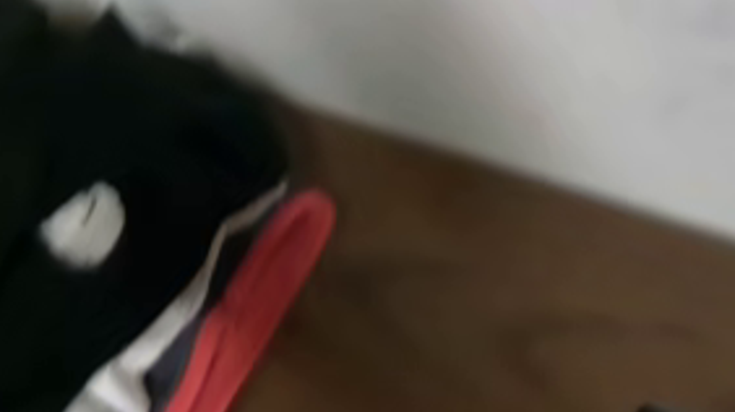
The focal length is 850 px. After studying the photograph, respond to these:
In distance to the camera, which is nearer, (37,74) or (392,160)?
(37,74)

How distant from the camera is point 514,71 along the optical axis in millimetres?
443

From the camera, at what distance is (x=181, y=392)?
34.2 centimetres

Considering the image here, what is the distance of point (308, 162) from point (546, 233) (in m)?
0.136

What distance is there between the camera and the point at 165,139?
0.310m

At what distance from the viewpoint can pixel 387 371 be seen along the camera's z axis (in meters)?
0.437

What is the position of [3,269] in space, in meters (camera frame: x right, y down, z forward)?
(-0.124, 0.022, 0.275)

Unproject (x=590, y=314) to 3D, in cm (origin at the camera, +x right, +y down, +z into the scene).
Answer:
(11.3, 5.5, 47.2)

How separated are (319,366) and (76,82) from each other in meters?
0.194

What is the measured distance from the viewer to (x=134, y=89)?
1.051ft

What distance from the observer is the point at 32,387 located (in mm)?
270

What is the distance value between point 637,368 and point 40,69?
327 millimetres

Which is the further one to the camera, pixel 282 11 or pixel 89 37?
pixel 282 11

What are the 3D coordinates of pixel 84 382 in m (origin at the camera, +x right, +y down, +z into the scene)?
(-0.100, 0.062, 0.290)

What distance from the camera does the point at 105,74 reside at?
1.059ft

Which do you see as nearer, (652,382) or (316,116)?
(652,382)

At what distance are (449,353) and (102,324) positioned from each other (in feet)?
0.683

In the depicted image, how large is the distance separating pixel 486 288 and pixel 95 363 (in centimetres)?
23.8

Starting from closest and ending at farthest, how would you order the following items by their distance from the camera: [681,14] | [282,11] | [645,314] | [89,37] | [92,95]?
[92,95]
[89,37]
[681,14]
[282,11]
[645,314]

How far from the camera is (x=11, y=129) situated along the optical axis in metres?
0.297

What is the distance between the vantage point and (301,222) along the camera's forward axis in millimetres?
388

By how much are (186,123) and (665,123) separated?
0.252 m

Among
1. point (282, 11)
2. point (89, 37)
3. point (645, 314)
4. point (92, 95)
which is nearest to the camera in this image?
point (92, 95)
